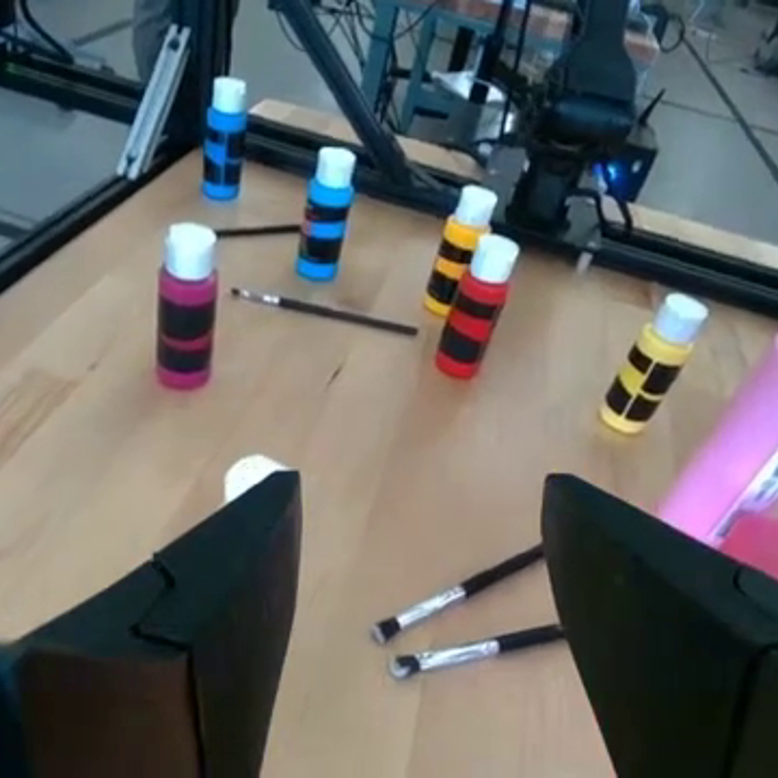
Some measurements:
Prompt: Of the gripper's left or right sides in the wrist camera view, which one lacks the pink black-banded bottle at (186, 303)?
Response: Right.

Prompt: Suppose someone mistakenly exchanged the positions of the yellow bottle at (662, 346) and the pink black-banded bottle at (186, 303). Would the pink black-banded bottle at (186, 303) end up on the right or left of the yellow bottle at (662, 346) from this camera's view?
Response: Right.

